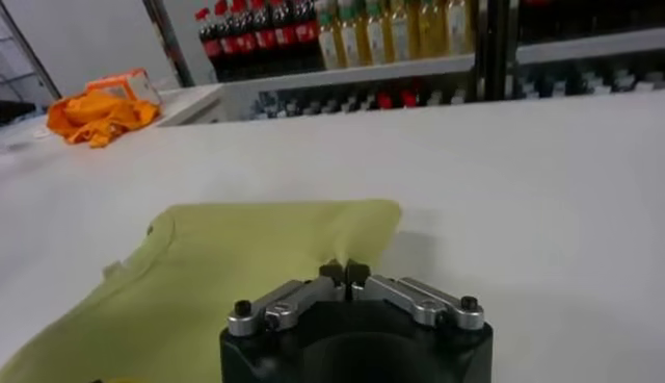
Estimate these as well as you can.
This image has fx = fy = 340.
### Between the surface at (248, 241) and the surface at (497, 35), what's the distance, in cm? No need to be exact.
I'd say 75cm.

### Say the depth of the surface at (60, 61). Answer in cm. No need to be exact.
I'd say 217cm.

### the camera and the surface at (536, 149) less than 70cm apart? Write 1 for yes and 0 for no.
1

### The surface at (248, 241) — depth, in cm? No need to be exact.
Somewhere near 30cm.

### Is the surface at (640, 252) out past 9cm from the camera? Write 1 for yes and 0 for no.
1

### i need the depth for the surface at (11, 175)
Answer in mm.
647mm or so.

